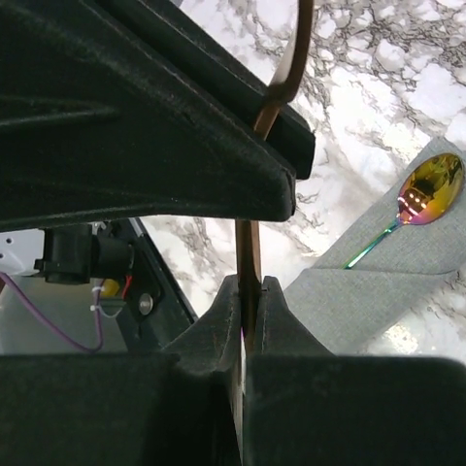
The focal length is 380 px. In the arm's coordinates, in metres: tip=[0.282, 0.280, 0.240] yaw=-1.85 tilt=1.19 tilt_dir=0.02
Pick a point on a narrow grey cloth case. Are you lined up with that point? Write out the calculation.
Narrow grey cloth case: pixel (347, 306)
Spot straight below the gripper: (410, 301)
Error right in the image ≈ -0.054 m
Error up in the image ≈ -0.002 m
Image right, in the arm's axes = (cos(yaw), sin(yaw)) = (cos(-1.85), sin(-1.85)) = (-0.276, -0.961)
Image up, in the arm's axes = (-sin(yaw), cos(yaw)) = (0.961, -0.276)
Move = error right × image right + error up × image up = -0.054 × (-0.276, -0.961) + (-0.002) × (0.961, -0.276) = (0.013, 0.052) m
Goal = tip + move = (0.282, 0.280) + (0.013, 0.052) = (0.295, 0.332) m
Length of the move = √(0.013² + 0.052²) = 0.054 m
Lined up (within 0.02 m)? 0.054 ≥ 0.02, so no
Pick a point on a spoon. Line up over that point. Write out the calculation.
Spoon: pixel (430, 189)
Spot straight below the gripper: (410, 301)
Error right in the image ≈ 0.029 m
Error up in the image ≈ 0.084 m
Image right, in the arm's axes = (cos(yaw), sin(yaw)) = (cos(-1.85), sin(-1.85)) = (-0.276, -0.961)
Image up, in the arm's axes = (-sin(yaw), cos(yaw)) = (0.961, -0.276)
Move = error right × image right + error up × image up = 0.029 × (-0.276, -0.961) + 0.084 × (0.961, -0.276) = (0.073, -0.051) m
Goal = tip + move = (0.282, 0.280) + (0.073, -0.051) = (0.355, 0.229) m
Length of the move = √(0.073² + (-0.051)²) = 0.089 m
Lined up to begin with (within 0.02 m)? 0.089 ≥ 0.02, so no
